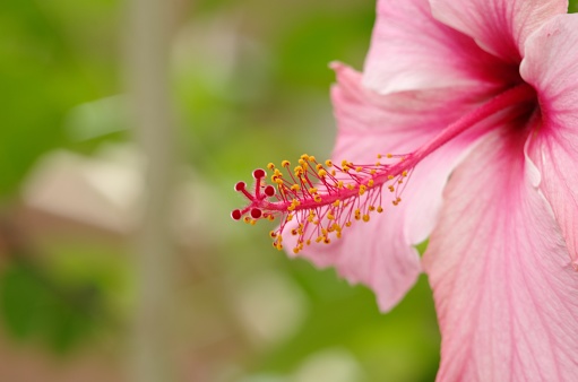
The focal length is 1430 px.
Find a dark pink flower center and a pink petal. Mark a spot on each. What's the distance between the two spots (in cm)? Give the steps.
Dark pink flower center: pixel (351, 181), depth ≈ 29.4 cm
Pink petal: pixel (422, 193), depth ≈ 29.5 cm
Difference across the image ≈ 1.5 cm
Depth difference = 29.5 - 29.4 = 0.1 cm
Distance = √(difference across the image² + depth difference²) = √(1.5² + 0.1²) = 1.5 cm
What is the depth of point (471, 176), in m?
0.293
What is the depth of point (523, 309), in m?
0.273
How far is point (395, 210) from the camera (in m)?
0.301
